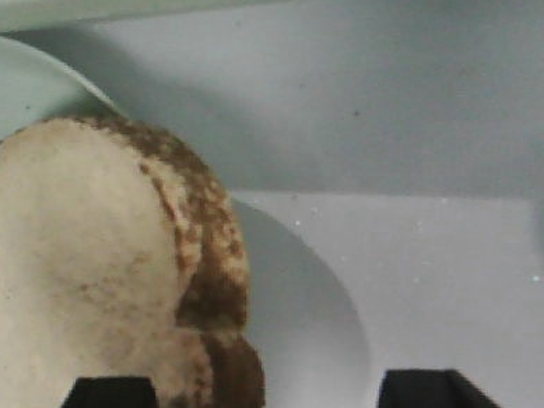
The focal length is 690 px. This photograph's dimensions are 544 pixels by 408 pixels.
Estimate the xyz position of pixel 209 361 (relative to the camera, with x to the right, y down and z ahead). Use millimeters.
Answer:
(-12, 29, 125)

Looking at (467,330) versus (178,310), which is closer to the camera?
(178,310)

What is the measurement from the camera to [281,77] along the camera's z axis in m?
0.171

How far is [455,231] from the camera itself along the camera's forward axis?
0.156 meters

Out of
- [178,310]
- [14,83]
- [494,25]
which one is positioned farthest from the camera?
[14,83]

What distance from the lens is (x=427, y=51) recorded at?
15.8 cm

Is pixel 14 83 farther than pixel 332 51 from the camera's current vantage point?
Yes

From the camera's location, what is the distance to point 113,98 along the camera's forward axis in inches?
7.68

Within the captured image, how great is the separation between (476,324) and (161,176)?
77 mm

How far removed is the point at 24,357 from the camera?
6.67 inches

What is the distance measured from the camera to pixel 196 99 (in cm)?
18.1

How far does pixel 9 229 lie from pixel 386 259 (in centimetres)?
9.4

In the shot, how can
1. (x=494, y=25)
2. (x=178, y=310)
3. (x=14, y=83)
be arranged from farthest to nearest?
(x=14, y=83)
(x=494, y=25)
(x=178, y=310)

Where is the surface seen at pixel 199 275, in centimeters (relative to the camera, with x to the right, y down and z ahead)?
(-1.4, 1.4, 13.1)

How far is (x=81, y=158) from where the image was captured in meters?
0.150

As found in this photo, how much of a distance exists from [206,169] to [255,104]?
0.122ft

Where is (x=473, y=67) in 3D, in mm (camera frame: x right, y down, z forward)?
(44, -30, 154)

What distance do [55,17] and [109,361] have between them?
0.073 meters

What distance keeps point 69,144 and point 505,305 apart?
0.336 ft

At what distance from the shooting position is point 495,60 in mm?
152

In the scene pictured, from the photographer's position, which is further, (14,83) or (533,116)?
(14,83)

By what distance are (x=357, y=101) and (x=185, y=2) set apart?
53mm

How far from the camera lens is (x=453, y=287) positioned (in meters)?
0.156
